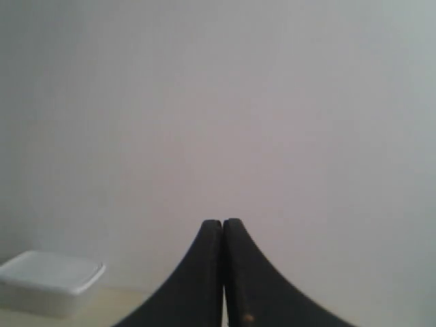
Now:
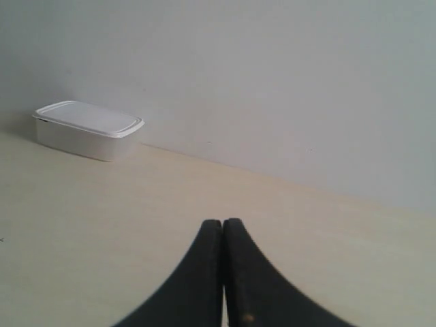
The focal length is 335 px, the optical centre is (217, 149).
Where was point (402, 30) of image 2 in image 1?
[330, 172]
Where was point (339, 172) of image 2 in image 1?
hidden
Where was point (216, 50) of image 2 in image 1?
[173, 195]
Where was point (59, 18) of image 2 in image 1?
[23, 176]
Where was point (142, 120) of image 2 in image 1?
[103, 265]
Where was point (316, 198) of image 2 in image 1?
out of view
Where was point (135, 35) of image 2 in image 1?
[96, 186]
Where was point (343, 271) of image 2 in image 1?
out of view
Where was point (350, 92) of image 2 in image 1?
[297, 225]
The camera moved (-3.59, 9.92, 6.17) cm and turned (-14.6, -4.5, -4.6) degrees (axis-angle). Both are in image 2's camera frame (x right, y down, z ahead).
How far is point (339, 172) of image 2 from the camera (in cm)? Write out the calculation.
Match in image 1: hidden, so can't triangulate
Depth ≈ 68.9 cm
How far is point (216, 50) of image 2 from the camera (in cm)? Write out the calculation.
Match in image 1: (173, 195)
Lens distortion: small
Without the rotation = (173, 195) rotated by (14.6, 4.5, 4.6) degrees = (200, 107)
Parallax in y = 107 − 50 = 57 px
Pixels from centre = 107 − 149 = -42 px
Depth = (focal length × move down − pixels from centre × move ahead) ÷ parallax = (335 × 9.92 − (-42) × 6.17) ÷ 57 = (3323.2 − (-259.14)) ÷ 57 = 3582.34 ÷ 57 = 62.8 cm
